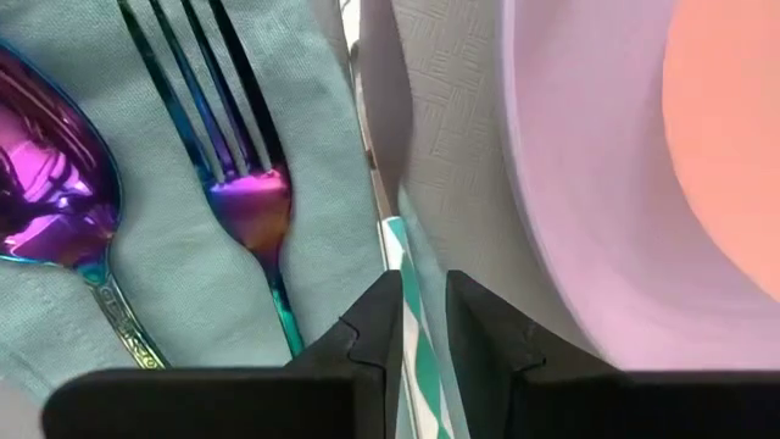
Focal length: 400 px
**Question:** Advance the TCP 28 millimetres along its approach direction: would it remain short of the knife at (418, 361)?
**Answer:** No

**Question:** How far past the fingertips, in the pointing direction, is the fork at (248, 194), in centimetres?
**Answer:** 1.4 centimetres

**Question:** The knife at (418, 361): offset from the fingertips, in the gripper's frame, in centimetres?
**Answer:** Left 0.2 centimetres / down 3.4 centimetres / forward 1.3 centimetres

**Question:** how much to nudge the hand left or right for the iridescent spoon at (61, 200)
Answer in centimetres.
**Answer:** Left 9.6 centimetres

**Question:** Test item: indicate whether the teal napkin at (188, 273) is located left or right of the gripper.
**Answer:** Left

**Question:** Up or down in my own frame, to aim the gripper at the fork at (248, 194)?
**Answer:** Up

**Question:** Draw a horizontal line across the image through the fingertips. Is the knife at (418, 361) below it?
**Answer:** Yes

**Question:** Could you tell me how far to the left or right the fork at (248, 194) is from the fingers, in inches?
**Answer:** Left 2.1 inches

